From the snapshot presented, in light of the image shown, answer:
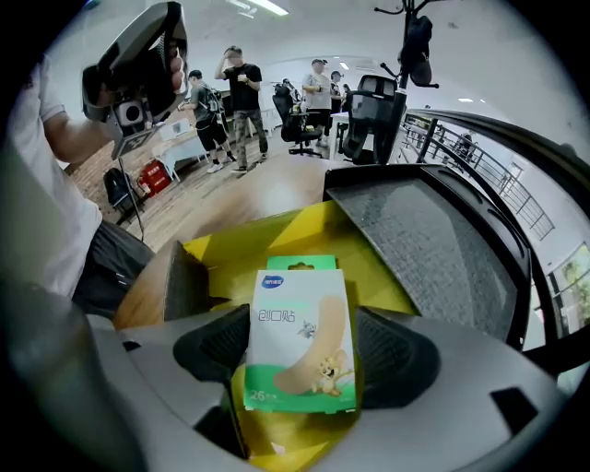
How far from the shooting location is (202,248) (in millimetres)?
112

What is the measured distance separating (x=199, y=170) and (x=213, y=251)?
8.528 ft

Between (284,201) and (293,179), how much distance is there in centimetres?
6.9

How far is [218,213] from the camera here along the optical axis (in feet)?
0.646

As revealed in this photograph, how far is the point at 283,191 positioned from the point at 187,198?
5.882 ft

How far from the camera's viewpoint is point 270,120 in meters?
3.105

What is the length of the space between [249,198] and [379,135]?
1.487m

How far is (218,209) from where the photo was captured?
7.97 inches

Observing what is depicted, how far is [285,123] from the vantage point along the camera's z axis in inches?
60.69

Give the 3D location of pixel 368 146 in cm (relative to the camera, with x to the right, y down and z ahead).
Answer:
(72.3, -92.2, 116.0)

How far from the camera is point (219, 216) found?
0.631 ft

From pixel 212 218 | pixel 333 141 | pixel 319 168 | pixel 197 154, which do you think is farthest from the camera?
pixel 197 154

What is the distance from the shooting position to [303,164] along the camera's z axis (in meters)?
0.287

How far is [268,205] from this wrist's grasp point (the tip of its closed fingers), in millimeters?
144

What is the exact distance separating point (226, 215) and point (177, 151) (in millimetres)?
2494

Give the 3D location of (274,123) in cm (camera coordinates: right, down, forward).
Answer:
(-62.1, -324.9, 330.5)

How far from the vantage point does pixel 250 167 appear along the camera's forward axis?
1.847 meters

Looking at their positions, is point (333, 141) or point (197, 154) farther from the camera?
point (197, 154)

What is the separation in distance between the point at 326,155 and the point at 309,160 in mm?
2223

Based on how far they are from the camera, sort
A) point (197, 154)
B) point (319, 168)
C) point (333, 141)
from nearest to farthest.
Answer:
point (319, 168) → point (333, 141) → point (197, 154)

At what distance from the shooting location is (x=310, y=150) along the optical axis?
2.039 meters

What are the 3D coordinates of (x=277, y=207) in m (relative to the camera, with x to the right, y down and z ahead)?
(-0.026, -0.044, 0.198)

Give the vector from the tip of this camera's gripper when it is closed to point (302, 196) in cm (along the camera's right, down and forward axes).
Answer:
(1.8, -11.8, 10.7)

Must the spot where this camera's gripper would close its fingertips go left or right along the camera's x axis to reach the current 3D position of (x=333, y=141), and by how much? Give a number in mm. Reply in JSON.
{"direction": "right", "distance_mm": 426}
